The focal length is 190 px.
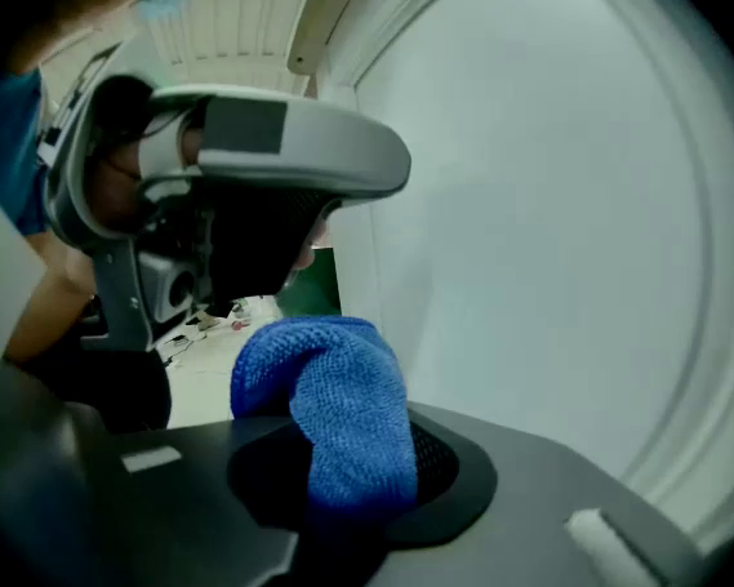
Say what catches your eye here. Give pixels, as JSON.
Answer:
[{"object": "sink cabinet door", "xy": [568, 234]}]

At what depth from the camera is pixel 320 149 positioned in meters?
0.06

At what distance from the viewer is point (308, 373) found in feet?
0.19

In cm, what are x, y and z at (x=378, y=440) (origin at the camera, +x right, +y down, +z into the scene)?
(0.4, 4.5, 5.1)

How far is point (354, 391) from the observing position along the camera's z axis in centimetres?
5.7

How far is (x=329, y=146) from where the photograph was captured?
0.06 meters

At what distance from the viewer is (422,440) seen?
5.9 cm

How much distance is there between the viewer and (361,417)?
0.05 metres

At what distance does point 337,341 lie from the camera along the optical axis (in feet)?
0.20

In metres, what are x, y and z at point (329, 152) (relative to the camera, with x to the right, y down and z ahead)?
(-0.012, -0.047, 0.056)

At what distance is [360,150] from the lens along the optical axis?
0.198 feet
